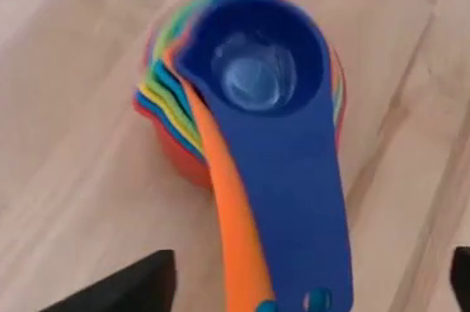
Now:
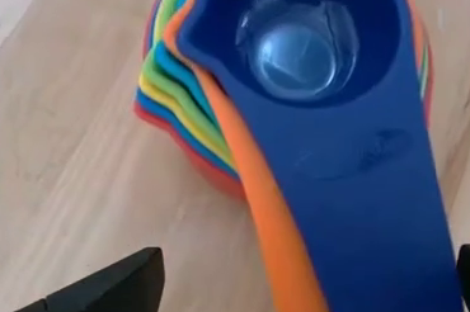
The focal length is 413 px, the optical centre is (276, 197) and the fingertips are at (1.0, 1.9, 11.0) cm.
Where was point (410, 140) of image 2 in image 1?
[324, 146]
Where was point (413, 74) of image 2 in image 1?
[329, 102]
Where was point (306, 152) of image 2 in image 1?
[256, 147]
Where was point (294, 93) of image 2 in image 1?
[250, 105]
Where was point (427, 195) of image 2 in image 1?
[328, 183]
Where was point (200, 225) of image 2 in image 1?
[164, 203]
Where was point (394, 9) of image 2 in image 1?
[320, 57]
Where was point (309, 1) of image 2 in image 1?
[264, 43]
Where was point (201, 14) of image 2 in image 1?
[192, 46]
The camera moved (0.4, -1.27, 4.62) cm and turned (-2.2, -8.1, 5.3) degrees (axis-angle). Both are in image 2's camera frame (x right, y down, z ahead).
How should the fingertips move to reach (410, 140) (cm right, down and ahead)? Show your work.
In image 1: (324, 146)
Lens distortion: small
With the camera's turn undone = (324, 146) rotated by (2.2, 8.1, -5.3) degrees = (379, 121)
Parallax in x = 379 - 410 = -31 px
Pixels from centre = 379 - 276 = 103 px
Depth = (focal length · move right - pixels from centre · move ahead) / parallax = (413 · 0.4 - 103 · 4.62) / (-31) = (165.2 - 475.86) / (-31) = -310.66 / (-31) = 10.0 cm
Right of the camera = (x - centre x) · depth / focal length = (410 - 276) · 10.0 / 413 = 3.2 cm
Down from the camera = (y - centre y) · depth / focal length = (140 - 197) · 10.0 / 413 = -1.4 cm
Offset = (right, down, depth) - fingertips = (3.2, -1.4, 10.0) - (1.0, 1.9, 11.0) = (2.2, -3.3, -1.0) cm
Would the fingertips close on that exact spot? no
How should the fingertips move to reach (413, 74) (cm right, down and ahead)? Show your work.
In image 1: (329, 102)
Lens distortion: small
With the camera's turn undone = (329, 102) rotated by (2.2, 8.1, -5.3) degrees = (380, 75)
Parallax in x = 380 - 413 = -33 px
Pixels from centre = 380 - 276 = 104 px
Depth = (focal length · move right - pixels from centre · move ahead) / parallax = (413 · 0.4 - 104 · 4.62) / (-33) = (165.2 - 480.48) / (-33) = -315.28 / (-33) = 9.6 cm
Right of the camera = (x - centre x) · depth / focal length = (413 - 276) · 9.6 / 413 = 3.2 cm
Down from the camera = (y - centre y) · depth / focal length = (74 - 197) · 9.6 / 413 = -2.9 cm
Offset = (right, down, depth) - fingertips = (3.2, -2.9, 9.6) - (1.0, 1.9, 11.0) = (2.2, -4.8, -1.4) cm
Would the fingertips close on that exact spot? no
